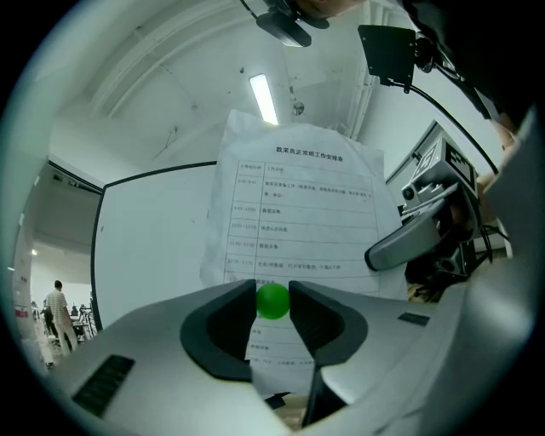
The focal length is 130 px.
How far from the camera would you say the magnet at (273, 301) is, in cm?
9.5 cm
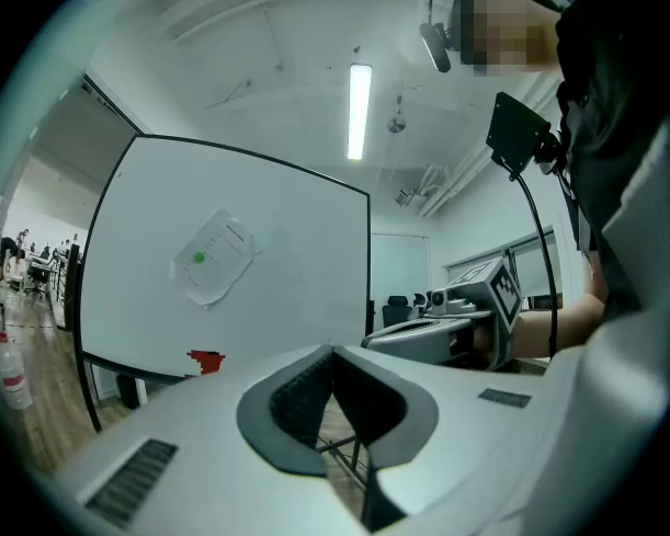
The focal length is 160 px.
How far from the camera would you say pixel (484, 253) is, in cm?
231.6 cm
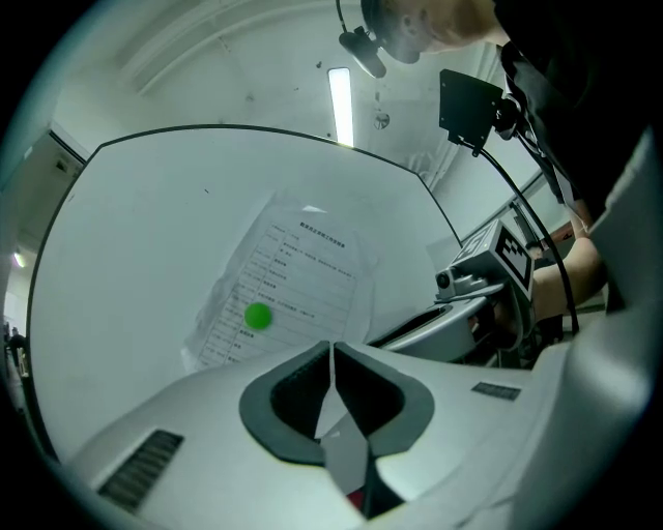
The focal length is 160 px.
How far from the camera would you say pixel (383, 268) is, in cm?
27.6 cm
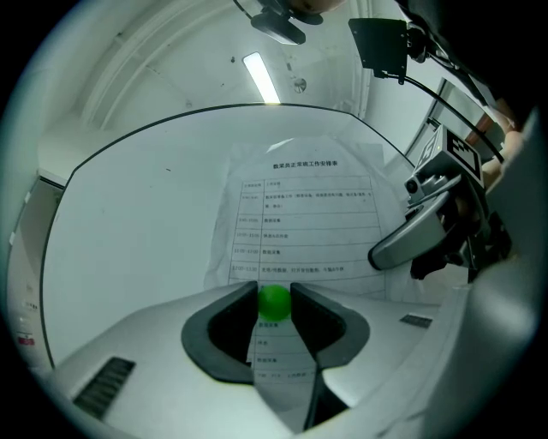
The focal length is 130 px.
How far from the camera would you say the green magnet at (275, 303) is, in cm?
10.2 cm
